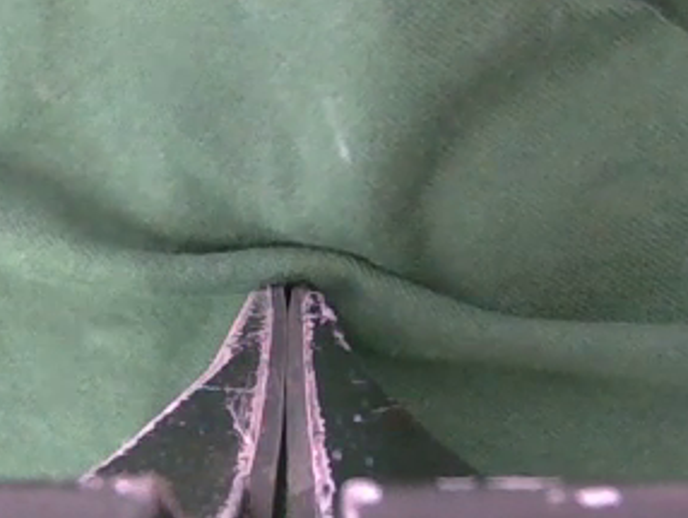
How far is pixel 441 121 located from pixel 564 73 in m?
0.020

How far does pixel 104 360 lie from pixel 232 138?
0.144 ft

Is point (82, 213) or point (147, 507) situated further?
point (82, 213)

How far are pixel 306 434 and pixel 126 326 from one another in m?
0.071

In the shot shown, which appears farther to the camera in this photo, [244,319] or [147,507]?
[244,319]

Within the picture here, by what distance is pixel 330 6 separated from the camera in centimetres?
13.7

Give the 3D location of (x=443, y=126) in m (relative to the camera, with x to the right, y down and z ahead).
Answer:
(0.015, -0.020, 0.138)

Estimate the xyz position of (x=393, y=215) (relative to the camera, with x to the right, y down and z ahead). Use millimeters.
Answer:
(7, -7, 141)

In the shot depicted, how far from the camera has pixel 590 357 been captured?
13.8cm

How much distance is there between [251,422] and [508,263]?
62mm

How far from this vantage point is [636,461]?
14.1cm

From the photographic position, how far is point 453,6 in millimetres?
134

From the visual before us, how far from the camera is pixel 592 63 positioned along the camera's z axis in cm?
13.9

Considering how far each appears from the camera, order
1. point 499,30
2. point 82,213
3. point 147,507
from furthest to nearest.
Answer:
1. point 82,213
2. point 499,30
3. point 147,507

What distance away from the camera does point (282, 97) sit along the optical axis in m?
0.143

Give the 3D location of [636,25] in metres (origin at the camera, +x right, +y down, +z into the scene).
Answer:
(0.043, -0.034, 0.138)

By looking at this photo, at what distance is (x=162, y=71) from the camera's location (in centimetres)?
15.0

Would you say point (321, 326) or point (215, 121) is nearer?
point (321, 326)

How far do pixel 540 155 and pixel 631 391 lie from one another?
37 mm

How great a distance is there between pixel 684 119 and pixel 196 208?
0.076 meters

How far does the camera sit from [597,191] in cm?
14.1

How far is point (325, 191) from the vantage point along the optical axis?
141 mm

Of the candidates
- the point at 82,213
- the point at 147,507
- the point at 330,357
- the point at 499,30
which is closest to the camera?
the point at 147,507
